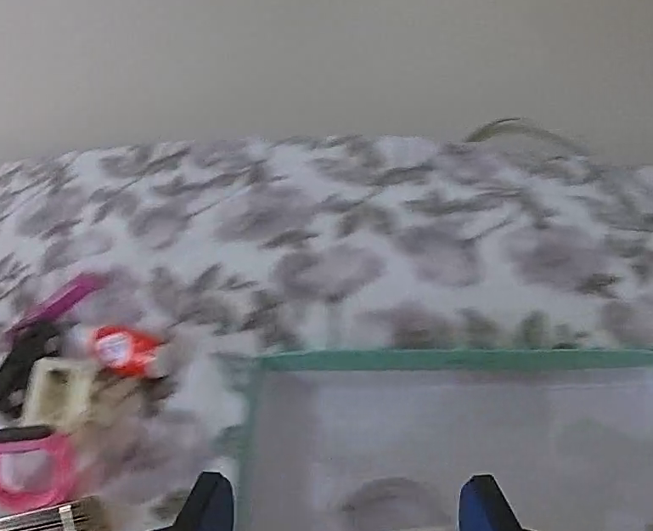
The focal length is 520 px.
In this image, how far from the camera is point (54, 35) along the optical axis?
43.0 cm

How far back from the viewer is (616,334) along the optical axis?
0.957 ft

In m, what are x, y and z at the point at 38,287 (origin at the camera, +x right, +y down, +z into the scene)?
(-0.224, 0.010, 0.364)

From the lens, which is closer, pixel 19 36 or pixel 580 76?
pixel 580 76

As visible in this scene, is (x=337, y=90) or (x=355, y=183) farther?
(x=337, y=90)

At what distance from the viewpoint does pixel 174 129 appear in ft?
1.611

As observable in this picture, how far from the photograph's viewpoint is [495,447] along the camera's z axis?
0.249 m

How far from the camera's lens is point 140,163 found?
1.510ft

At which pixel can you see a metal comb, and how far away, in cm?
(40, 526), 22.5 cm

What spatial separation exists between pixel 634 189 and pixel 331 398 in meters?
0.312

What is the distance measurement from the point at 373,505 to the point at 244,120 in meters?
0.365

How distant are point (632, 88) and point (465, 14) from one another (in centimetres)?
16.2

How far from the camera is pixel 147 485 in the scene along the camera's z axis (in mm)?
256

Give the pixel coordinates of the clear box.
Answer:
(469,377)

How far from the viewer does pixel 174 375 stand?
0.303 m

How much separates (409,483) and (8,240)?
40.1 centimetres

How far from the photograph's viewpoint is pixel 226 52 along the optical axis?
43.5 cm

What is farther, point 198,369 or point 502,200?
point 502,200

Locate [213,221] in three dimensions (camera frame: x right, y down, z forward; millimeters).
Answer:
(-85, -35, 392)
